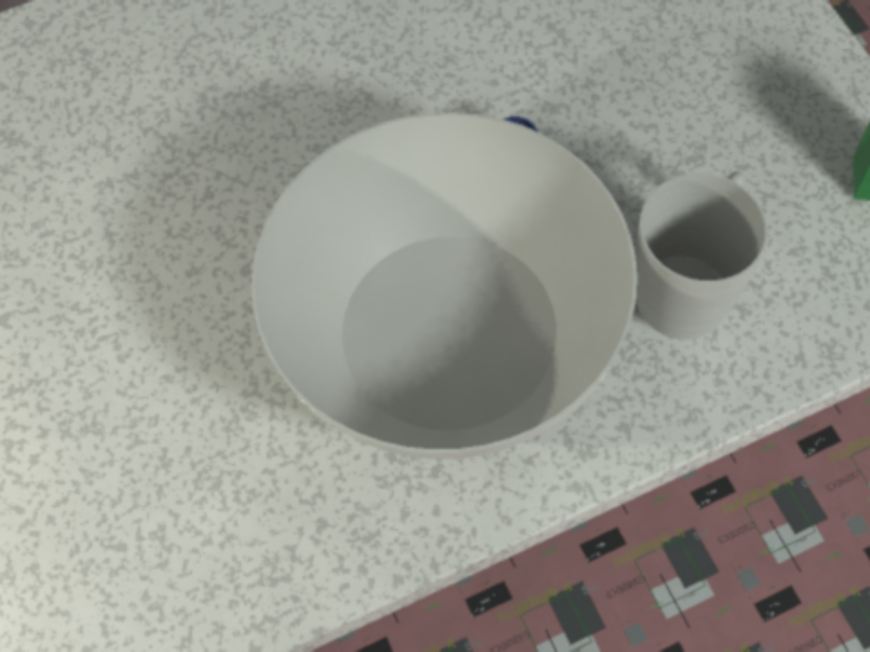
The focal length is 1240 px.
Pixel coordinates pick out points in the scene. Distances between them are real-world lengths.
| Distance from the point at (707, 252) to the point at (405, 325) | 0.229 metres |
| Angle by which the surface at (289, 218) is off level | 75° |
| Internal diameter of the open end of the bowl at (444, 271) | 0.249 metres |
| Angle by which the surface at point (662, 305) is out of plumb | 5° |
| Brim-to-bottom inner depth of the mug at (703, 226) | 0.100 metres |
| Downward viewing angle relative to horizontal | 64° |
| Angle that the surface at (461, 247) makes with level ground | 1° |
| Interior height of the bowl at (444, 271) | 0.090 metres |
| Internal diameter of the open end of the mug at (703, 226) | 0.082 metres |
